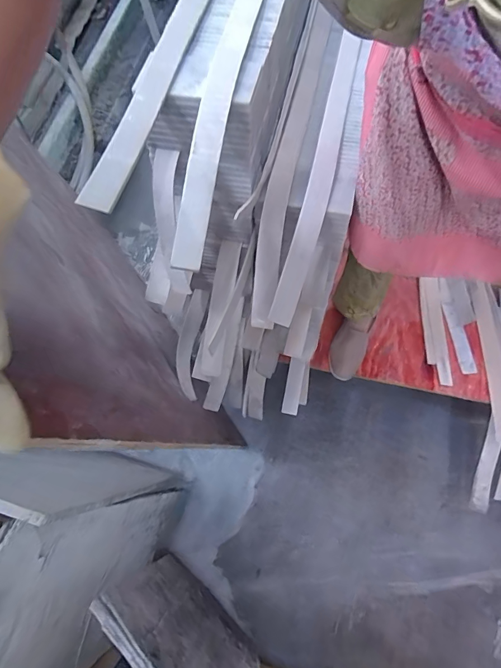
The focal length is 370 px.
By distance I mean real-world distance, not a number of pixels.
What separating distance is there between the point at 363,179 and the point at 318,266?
0.143 m

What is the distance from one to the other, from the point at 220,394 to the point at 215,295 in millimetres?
267

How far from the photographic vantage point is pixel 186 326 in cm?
81.4

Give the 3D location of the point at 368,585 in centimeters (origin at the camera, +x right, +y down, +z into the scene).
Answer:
(30.7, 65.5, 97.0)

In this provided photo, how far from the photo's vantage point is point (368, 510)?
1.035 m

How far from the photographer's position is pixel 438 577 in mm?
950

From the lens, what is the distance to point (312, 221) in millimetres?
541

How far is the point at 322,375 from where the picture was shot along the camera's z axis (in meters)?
1.155

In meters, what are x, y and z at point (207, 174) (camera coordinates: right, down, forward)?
(-0.049, -0.183, 0.428)

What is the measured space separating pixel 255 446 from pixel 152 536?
360 millimetres

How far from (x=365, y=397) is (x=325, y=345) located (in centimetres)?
25.7

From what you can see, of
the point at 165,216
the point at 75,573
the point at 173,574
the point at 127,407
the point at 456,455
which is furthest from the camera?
the point at 456,455

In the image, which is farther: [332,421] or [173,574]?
[332,421]

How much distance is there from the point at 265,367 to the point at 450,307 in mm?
541

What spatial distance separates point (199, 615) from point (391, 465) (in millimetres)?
622

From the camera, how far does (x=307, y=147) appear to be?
61.4 cm

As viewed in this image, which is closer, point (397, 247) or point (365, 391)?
point (397, 247)

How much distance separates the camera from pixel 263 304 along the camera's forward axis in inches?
22.80

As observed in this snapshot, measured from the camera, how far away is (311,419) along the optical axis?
1.126 metres

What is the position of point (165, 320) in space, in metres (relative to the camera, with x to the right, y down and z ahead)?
(-0.272, -0.042, 1.193)

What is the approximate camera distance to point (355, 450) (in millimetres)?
1083

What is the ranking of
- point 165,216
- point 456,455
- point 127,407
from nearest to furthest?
point 127,407
point 165,216
point 456,455

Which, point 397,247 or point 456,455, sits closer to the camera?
point 397,247
